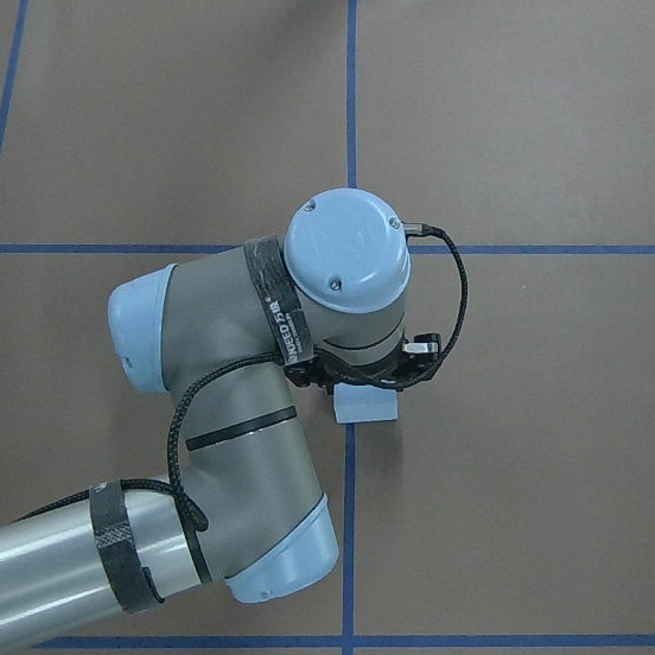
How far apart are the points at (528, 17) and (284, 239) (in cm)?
64.9
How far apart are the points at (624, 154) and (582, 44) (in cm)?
16.0
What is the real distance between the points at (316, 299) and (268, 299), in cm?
3.0
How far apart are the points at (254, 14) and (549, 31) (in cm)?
36.2
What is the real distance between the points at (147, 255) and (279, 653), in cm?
43.3
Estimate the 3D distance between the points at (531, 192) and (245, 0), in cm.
43.0
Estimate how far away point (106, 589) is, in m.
0.492
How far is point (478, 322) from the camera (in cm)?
86.6
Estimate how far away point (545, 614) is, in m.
0.768
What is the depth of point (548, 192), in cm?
93.0
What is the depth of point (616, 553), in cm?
78.9
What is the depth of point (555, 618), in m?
0.765
